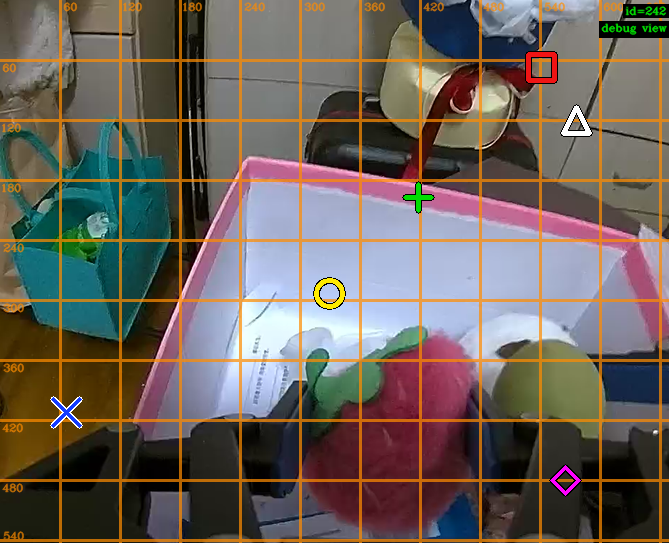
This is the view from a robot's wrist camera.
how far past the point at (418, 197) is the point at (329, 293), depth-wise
Around 5.1 centimeters
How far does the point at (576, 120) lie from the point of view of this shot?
Around 93.3 centimeters
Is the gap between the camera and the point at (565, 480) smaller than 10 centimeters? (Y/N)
Y
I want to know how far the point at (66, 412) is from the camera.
Around 96.3 centimeters
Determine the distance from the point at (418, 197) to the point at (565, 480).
Around 19.2 centimeters
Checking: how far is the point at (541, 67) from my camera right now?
Around 85.8 centimeters
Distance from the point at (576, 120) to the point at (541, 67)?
Around 14.4 centimeters
